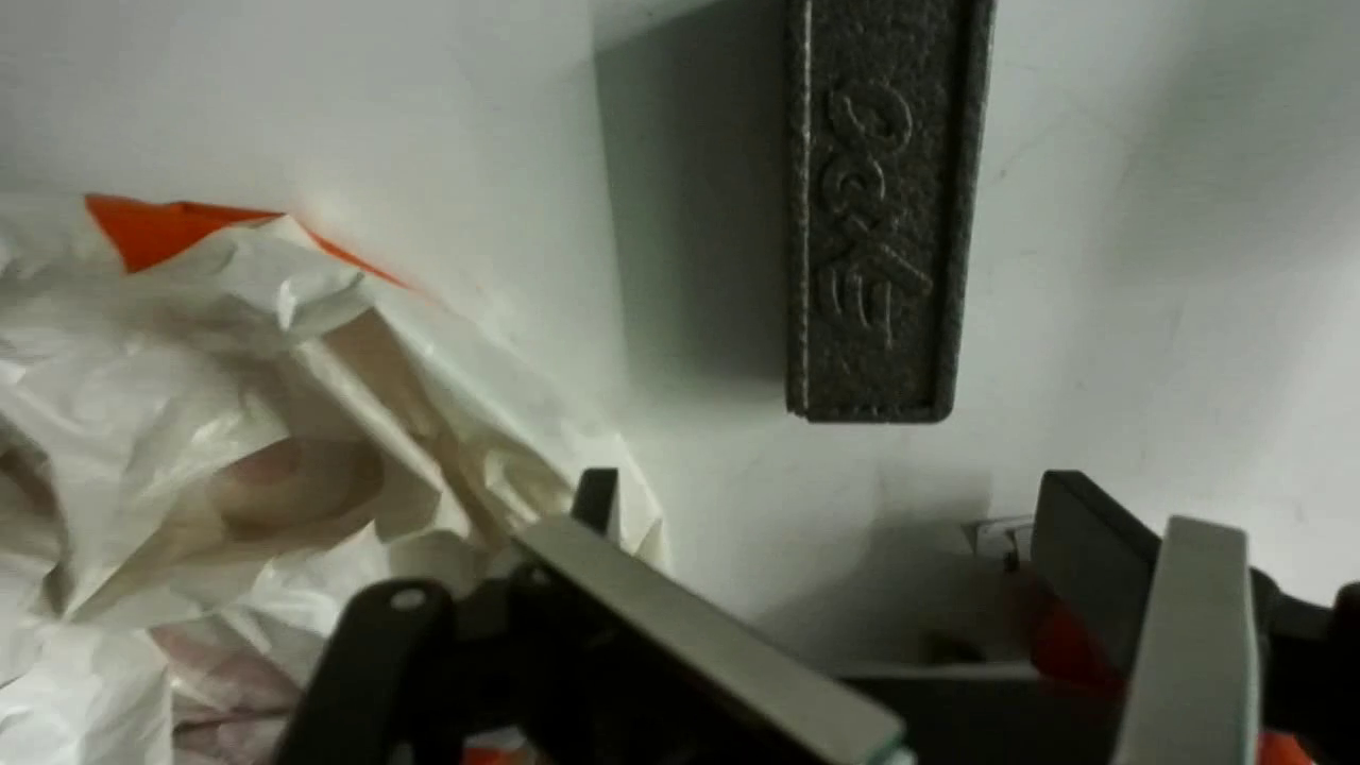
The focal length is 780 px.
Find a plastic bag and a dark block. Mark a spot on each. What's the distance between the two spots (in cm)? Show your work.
Plastic bag: at (281, 442), depth ≈ 27.3 cm
Dark block: at (885, 54), depth ≈ 18.9 cm
Gap across the image ≈ 21.4 cm
Depth gap = 27.3 − 18.9 = 8.4 cm
Distance = √(gap across the image² + depth gap²) = √(21.4² + 8.4²) = 23.0 cm
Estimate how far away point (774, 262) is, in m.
0.248
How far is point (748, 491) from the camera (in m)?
0.292
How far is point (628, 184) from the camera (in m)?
0.241
